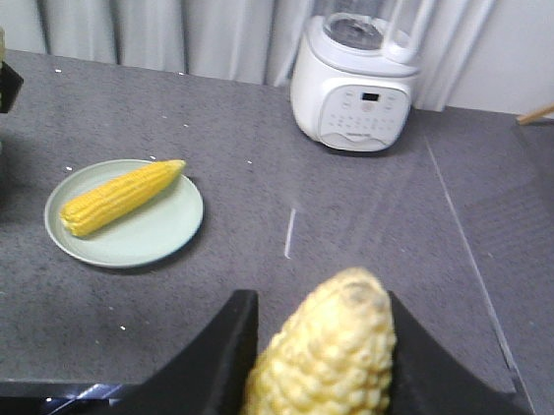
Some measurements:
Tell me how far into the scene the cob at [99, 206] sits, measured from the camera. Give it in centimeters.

61.2 centimeters.

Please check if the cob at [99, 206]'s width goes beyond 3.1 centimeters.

Yes.

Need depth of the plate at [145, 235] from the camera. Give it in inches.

25.4 inches.

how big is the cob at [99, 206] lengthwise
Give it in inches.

6.9 inches.

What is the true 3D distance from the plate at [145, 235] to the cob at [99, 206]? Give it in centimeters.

6.8 centimeters.

